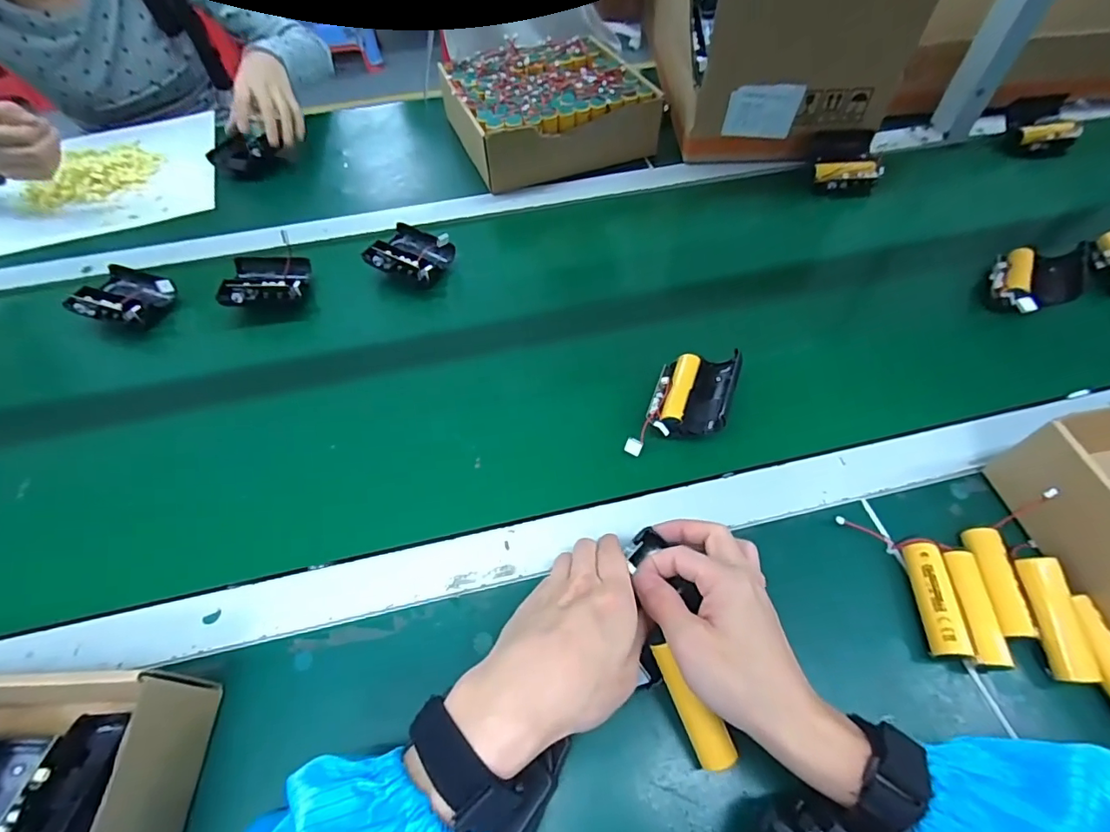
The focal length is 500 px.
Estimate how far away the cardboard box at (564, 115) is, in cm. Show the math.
Edges: (456, 136), (654, 86)
Real size ≈ 27.8 cm
Apparent size = √((654 − 456)² + (136 − 86)²) = 204 px
Distance = focal length × real size ÷ apparent size = 500 × 27.8 ÷ 204 = 68.1 cm
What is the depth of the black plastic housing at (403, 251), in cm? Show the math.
Edges: (374, 241), (446, 270)
Real size ≈ 8.6 cm
Apparent size = √((446 − 374)² + (270 − 241)²) = 78 px
Distance = focal length × real size ÷ apparent size = 500 × 8.6 ÷ 78 = 55.1 cm
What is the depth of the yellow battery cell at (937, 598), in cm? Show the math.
Edges: (915, 541), (954, 656)
Real size ≈ 8.1 cm
Apparent size = √((954 − 915)² + (656 − 541)²) = 121 px
Distance = focal length × real size ÷ apparent size = 500 × 8.1 ÷ 121 = 33.5 cm
